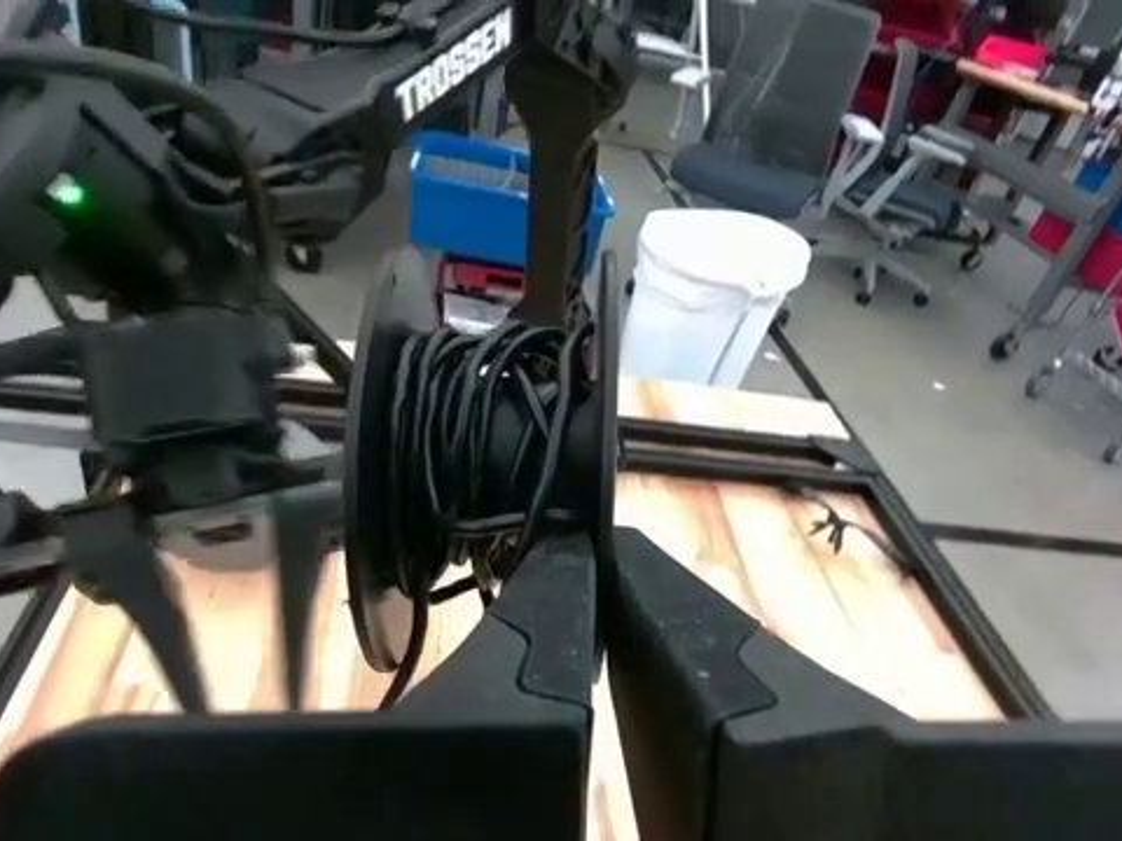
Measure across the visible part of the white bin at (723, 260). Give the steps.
Real span ~ 37.6 cm
Edges: (636, 286), (779, 307)
Span in the image = sqrt((779 - 636)**2 + (307 - 286)**2) = 145 px
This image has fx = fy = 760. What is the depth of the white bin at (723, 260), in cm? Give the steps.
Distance from the camera = focal length * real span / span in the image = 760 * 37.6 / 145 = 197.1 cm
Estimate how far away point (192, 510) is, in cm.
26.9
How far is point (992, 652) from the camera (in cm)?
63.8
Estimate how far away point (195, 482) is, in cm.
26.4
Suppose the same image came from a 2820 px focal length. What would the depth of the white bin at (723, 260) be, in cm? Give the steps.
Distance from the camera = focal length * real span / span in the image = 2820 * 37.6 / 145 = 731.3 cm
